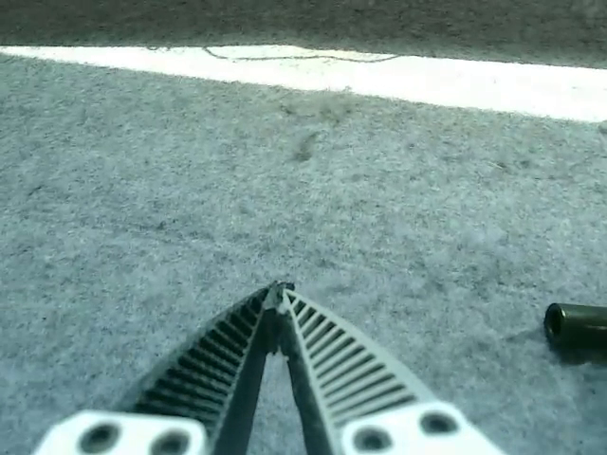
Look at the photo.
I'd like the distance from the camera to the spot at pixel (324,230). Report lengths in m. 0.235 m
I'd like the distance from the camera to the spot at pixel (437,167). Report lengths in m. 0.258 m
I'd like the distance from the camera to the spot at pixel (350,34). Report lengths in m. 0.354 m
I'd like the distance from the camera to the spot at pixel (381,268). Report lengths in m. 0.218 m
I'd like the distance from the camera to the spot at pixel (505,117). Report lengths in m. 0.283 m
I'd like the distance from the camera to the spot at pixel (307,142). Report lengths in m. 0.278 m
